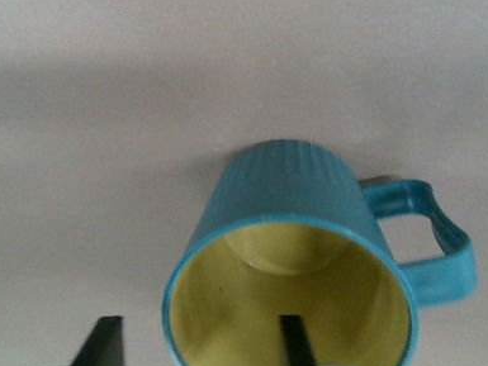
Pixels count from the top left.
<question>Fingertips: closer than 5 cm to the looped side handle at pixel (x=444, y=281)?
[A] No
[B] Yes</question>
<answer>A</answer>
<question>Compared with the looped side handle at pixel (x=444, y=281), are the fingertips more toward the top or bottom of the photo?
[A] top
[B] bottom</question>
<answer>B</answer>
